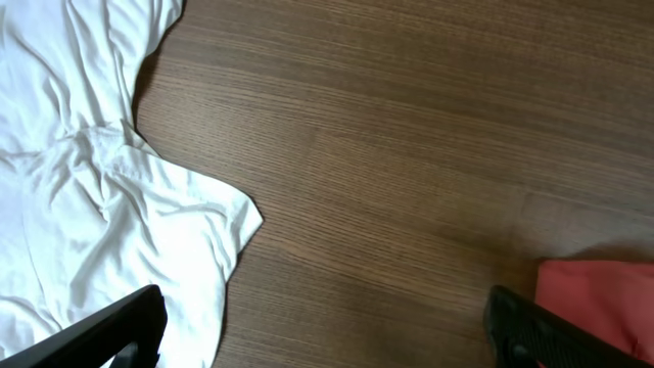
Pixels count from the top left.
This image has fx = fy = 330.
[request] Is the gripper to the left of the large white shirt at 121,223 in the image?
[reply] nope
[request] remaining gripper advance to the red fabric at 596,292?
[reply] About 10.9 cm along the axis.
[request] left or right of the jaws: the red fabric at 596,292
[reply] I'd say right.
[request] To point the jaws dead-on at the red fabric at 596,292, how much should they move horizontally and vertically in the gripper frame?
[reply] Shift 19.6 cm right and 10.3 cm down.
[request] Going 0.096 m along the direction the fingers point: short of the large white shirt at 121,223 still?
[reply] yep
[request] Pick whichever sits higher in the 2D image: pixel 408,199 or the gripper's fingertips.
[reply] In the 2D image, pixel 408,199 appears higher than the gripper's fingertips.
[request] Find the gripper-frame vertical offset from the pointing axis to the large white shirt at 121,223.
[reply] You'd move 5.6 cm down.
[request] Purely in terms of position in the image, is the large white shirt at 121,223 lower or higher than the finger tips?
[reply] In the image, the large white shirt at 121,223 appears higher than the finger tips.
